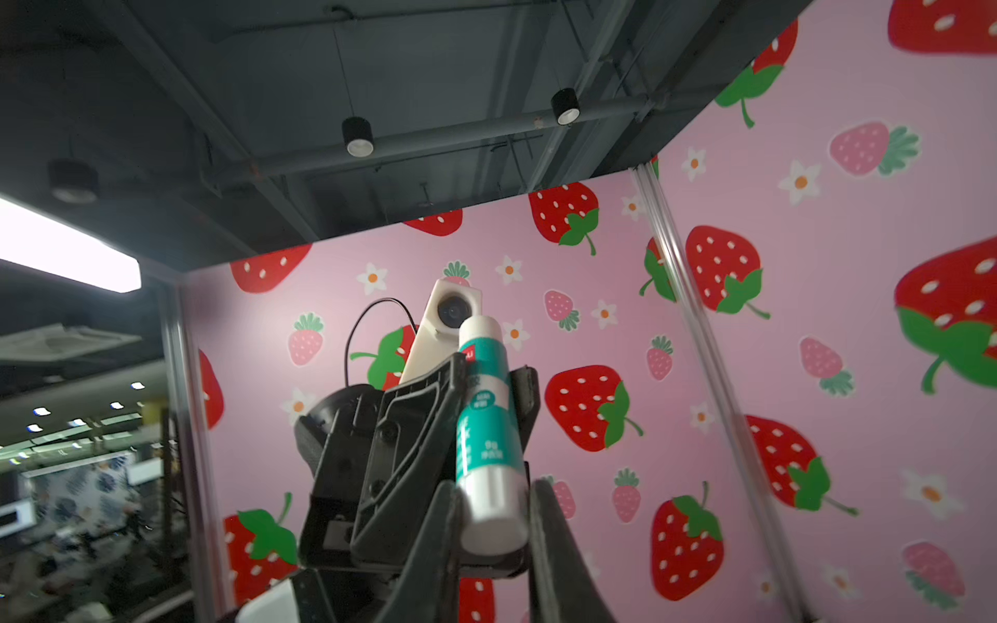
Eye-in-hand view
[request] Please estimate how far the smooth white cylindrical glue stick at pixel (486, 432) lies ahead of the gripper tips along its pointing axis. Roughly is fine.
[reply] 1 cm.
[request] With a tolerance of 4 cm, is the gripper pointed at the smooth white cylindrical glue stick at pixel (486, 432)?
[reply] Yes.
